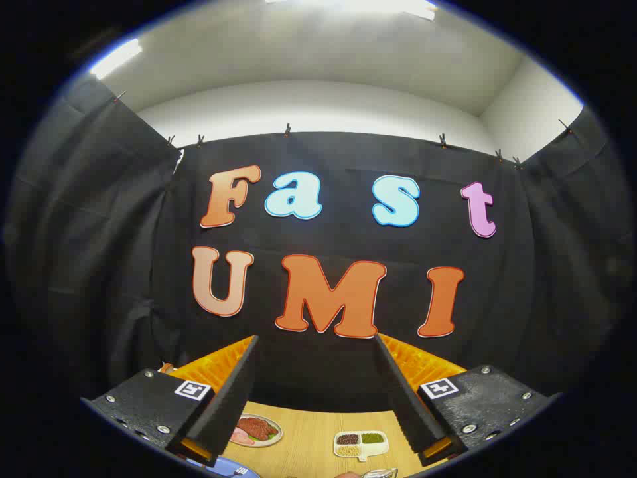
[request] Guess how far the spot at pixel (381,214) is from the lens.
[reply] 78.4 cm
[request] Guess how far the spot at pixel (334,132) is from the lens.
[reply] 93.7 cm
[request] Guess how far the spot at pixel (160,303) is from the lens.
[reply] 74.6 cm
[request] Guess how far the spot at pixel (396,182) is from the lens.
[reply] 81.3 cm
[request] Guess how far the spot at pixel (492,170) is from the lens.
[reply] 77.5 cm
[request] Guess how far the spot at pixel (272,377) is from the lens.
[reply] 64.8 cm
